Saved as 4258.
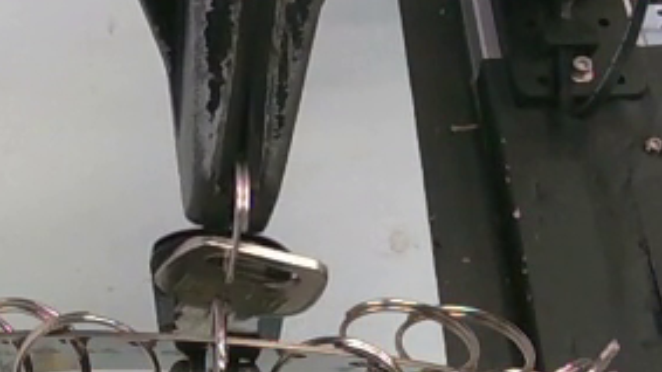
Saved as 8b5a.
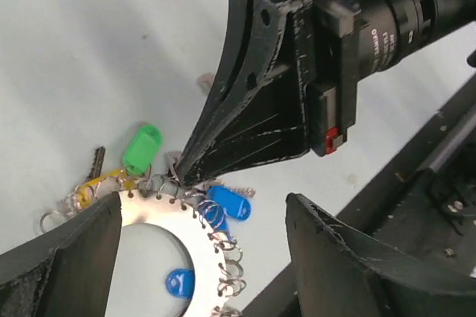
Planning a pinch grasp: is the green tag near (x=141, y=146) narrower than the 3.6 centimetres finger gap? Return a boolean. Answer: true
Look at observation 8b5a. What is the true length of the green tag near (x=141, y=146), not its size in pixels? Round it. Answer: 5 centimetres
